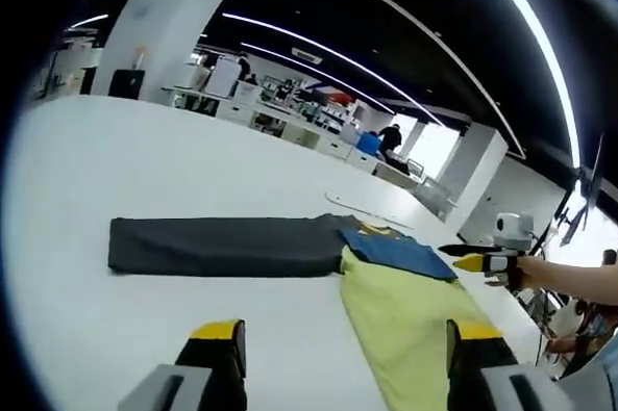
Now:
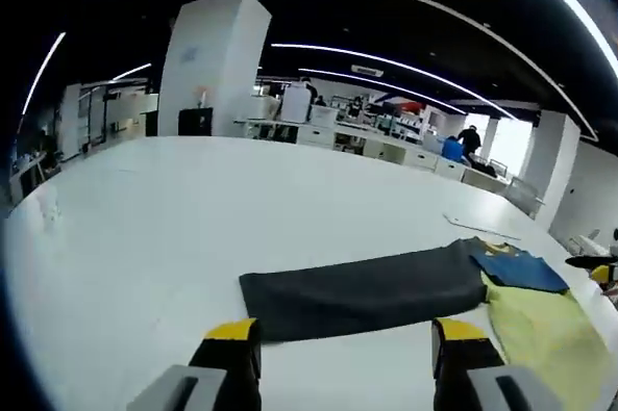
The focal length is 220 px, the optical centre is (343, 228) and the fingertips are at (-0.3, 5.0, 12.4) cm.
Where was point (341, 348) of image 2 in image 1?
[174, 288]
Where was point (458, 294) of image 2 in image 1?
[305, 259]
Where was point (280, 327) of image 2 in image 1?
[129, 263]
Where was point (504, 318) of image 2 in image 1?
[357, 291]
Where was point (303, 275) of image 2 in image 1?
[165, 223]
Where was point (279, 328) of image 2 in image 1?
[128, 263]
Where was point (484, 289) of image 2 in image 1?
[338, 260]
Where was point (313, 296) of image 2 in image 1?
[165, 241]
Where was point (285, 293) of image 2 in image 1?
[142, 237]
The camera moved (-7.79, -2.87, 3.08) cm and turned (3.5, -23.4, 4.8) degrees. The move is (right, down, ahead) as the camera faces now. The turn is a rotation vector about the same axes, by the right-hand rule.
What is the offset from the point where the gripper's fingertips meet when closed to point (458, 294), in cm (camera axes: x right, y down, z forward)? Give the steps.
In image 1: (305, 259)
Lens distortion: too large to triangulate
Depth ~ 25.1 cm
Right of the camera ~ 14.9 cm
Down from the camera ~ 8.7 cm
From the fingertips = (right, down, depth) - fingertips = (14.9, 8.7, 25.1) - (-0.3, 5.0, 12.4) = (15.2, 3.7, 12.7) cm
Is that point where the fingertips would close? no
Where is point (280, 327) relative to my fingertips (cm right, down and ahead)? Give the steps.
In image 1: (129, 263)
Lens distortion: too large to triangulate
Depth ~ 17.9 cm
Right of the camera ~ -5.7 cm
Down from the camera ~ 9.0 cm
From the fingertips = (right, down, depth) - fingertips = (-5.7, 9.0, 17.9) - (-0.3, 5.0, 12.4) = (-5.4, 4.0, 5.5) cm
Is that point where the fingertips would close? no
